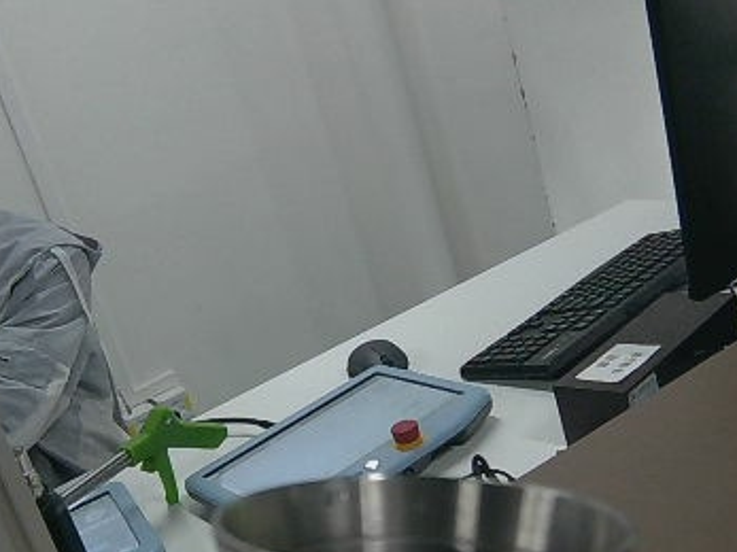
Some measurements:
More than 610 cm between the camera and the surface at (162, 54)?
Answer: no
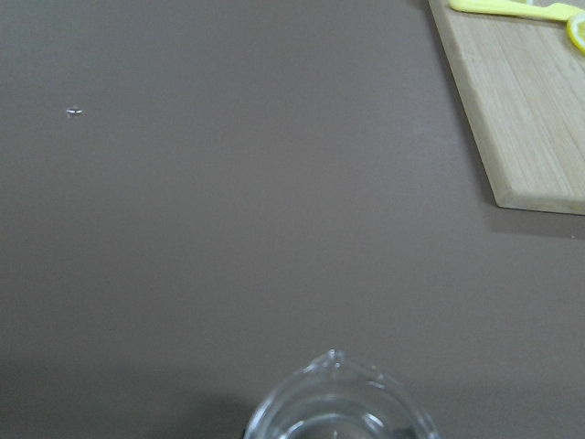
More than 56 cm between the camera and the surface at (398, 112)?
Answer: no
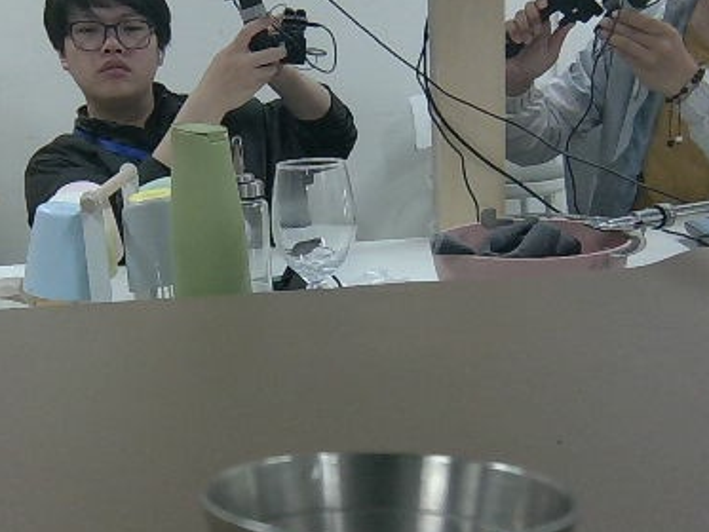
More than 170 cm between the camera and the surface at (191, 173)?
Answer: no
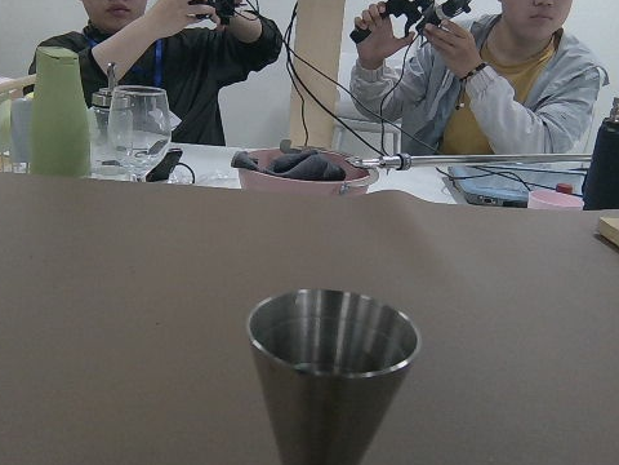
More than 70 cm between the camera and the surface at (192, 362)?
Answer: no
